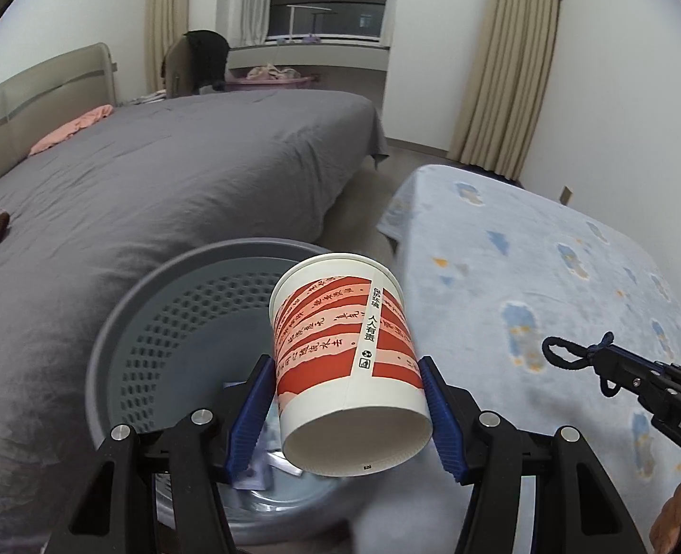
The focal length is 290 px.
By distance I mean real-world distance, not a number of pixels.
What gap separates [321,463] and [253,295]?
252mm

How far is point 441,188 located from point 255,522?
501 millimetres

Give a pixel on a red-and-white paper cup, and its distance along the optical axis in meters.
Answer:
[346, 373], 0.085 meters

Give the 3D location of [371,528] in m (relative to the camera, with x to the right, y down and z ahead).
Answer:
(0.017, 0.148, 0.125)

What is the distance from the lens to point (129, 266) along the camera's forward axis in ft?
0.876

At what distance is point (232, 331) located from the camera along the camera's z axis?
13.21 inches

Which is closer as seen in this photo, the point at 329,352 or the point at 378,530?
the point at 329,352

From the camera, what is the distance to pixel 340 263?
13.4cm

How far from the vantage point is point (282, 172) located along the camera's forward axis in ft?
1.760

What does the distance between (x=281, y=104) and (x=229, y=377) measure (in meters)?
0.838

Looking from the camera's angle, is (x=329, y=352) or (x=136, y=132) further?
(x=136, y=132)

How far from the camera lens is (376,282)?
0.421ft

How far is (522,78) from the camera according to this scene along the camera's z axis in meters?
1.258

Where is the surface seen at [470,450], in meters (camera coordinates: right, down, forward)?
(0.035, 0.046, 0.063)

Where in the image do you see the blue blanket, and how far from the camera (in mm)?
[537, 277], 312 mm

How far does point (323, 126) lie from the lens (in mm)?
698

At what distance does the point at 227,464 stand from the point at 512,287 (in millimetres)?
329

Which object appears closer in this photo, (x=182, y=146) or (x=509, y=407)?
(x=509, y=407)

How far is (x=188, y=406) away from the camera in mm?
293

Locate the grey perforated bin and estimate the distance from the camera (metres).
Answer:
(156, 330), 0.253 metres
